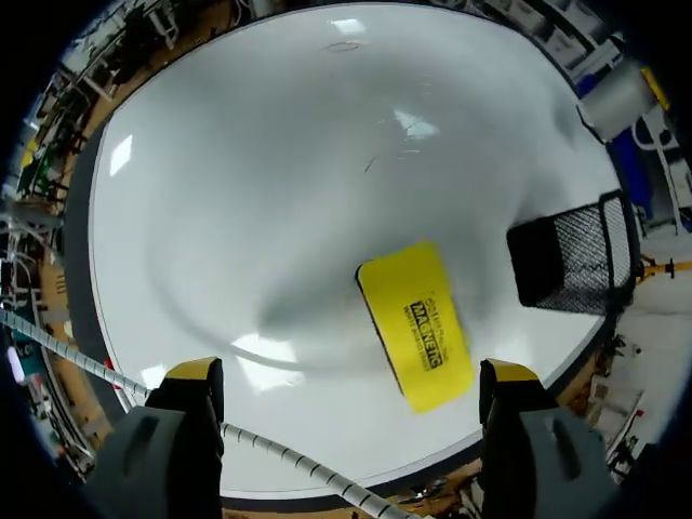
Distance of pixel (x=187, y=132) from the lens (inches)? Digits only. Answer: 6
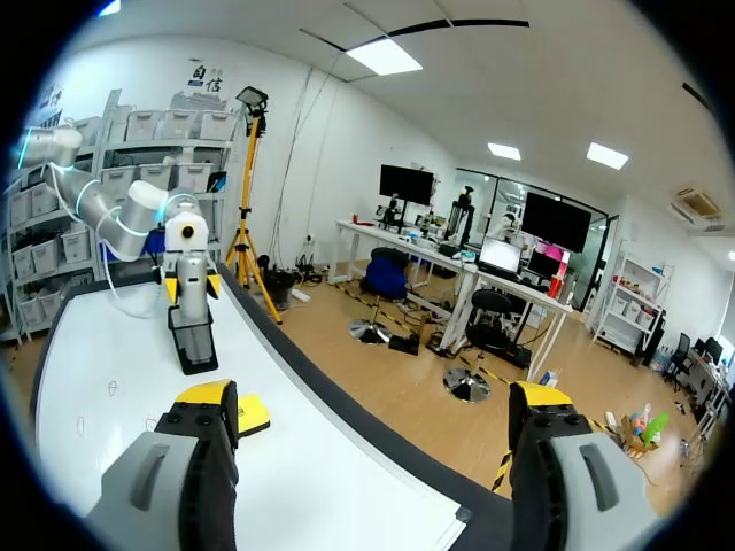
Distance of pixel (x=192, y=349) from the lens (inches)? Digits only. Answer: 12
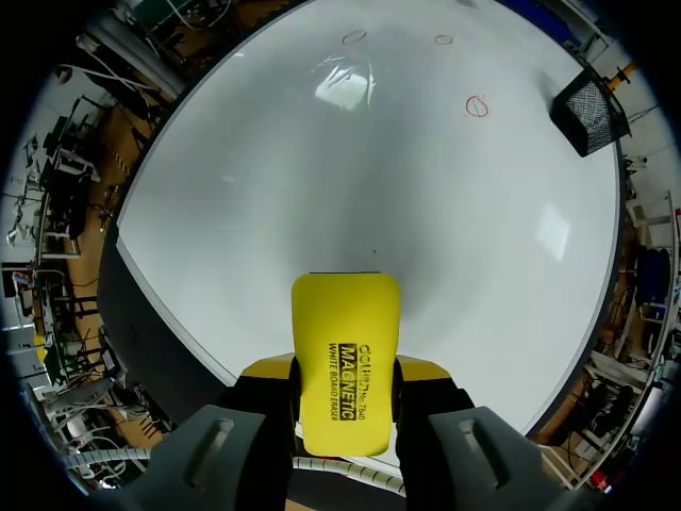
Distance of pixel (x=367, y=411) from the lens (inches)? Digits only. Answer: 3
